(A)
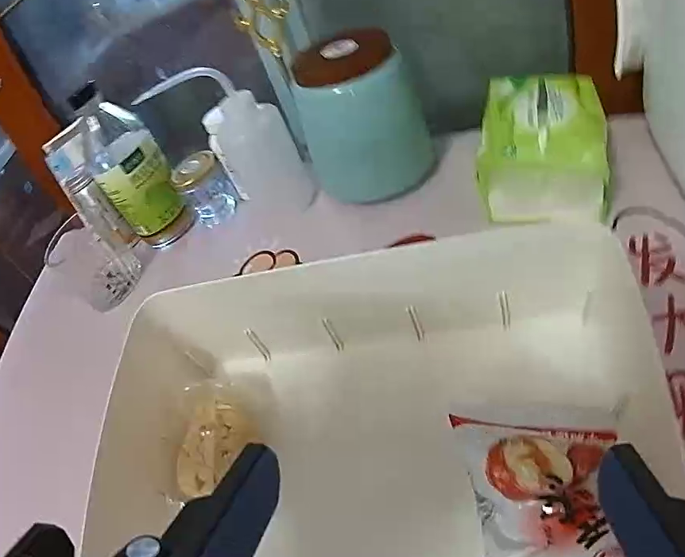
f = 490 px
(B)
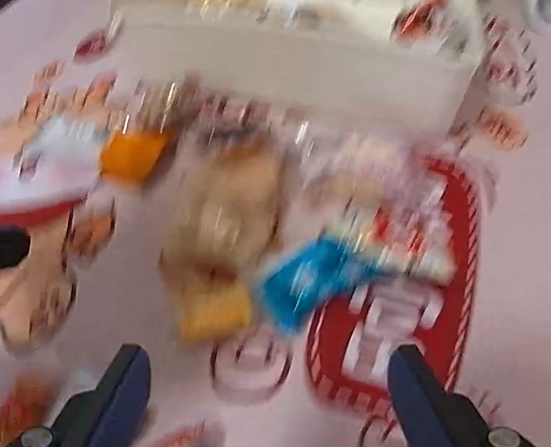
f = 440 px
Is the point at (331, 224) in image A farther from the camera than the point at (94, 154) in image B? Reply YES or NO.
YES.
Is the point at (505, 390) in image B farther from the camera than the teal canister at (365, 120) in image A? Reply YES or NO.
NO.
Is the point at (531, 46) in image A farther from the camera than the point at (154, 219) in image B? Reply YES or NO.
YES.
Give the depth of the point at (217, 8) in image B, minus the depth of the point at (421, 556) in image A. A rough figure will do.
18cm.
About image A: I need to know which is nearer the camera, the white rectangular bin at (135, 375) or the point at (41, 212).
The white rectangular bin at (135, 375).
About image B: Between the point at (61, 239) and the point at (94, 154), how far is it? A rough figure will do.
Approximately 7cm.
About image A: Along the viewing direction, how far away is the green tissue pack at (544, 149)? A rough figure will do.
Approximately 32cm.
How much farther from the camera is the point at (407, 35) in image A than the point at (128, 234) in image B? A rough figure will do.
15cm.
